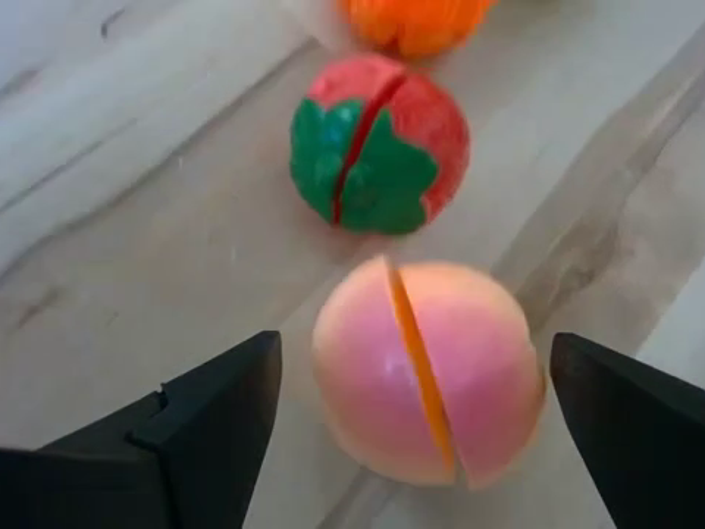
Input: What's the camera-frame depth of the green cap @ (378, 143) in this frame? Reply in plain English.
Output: In camera coordinates, the green cap @ (378, 143) has a depth of 104 mm.
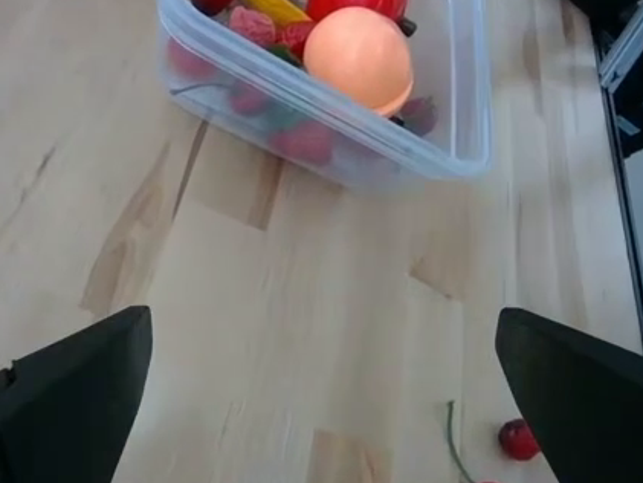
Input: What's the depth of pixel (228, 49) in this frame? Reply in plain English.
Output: In camera coordinates, pixel (228, 49) has a depth of 174 mm.
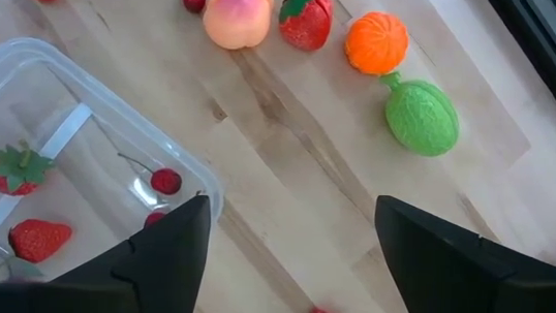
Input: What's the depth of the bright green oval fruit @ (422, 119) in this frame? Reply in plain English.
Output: In camera coordinates, the bright green oval fruit @ (422, 119) has a depth of 276 mm.
